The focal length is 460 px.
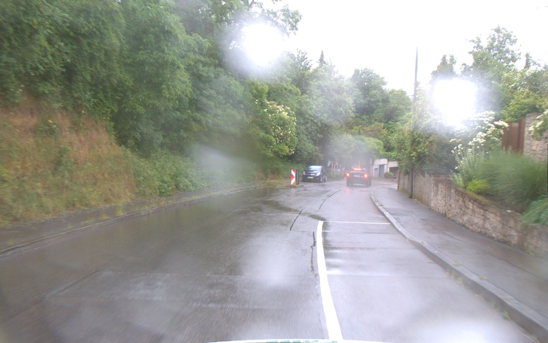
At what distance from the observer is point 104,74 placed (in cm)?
1578

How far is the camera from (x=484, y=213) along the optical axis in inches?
400

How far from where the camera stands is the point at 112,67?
1604 cm

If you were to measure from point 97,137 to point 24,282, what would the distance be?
613 cm

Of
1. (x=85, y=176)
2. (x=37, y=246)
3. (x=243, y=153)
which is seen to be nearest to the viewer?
(x=37, y=246)

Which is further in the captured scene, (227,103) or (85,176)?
(227,103)

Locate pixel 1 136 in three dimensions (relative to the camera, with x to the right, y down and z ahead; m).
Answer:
(-6.43, -0.72, 10.71)

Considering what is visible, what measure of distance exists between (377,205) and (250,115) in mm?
17999

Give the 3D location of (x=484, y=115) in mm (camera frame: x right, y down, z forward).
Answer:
(7673, -1873, 17135)

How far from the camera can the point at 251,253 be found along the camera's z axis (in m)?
8.13

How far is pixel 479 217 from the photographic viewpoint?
34.5 feet

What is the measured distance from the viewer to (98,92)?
16.2 metres

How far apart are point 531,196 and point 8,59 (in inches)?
464

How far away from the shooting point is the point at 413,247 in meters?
9.00

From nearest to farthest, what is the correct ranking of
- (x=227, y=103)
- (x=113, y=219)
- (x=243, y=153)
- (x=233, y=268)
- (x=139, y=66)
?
(x=233, y=268)
(x=113, y=219)
(x=139, y=66)
(x=243, y=153)
(x=227, y=103)

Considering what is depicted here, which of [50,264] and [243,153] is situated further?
[243,153]

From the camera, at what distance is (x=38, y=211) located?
1097cm

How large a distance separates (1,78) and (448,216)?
40.3 feet

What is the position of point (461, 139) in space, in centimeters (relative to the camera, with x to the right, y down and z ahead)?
(570, -88, 1437)

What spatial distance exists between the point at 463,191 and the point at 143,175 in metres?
11.1

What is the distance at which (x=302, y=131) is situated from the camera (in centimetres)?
4559

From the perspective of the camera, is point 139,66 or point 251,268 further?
point 139,66

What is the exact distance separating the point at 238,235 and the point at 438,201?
726 centimetres
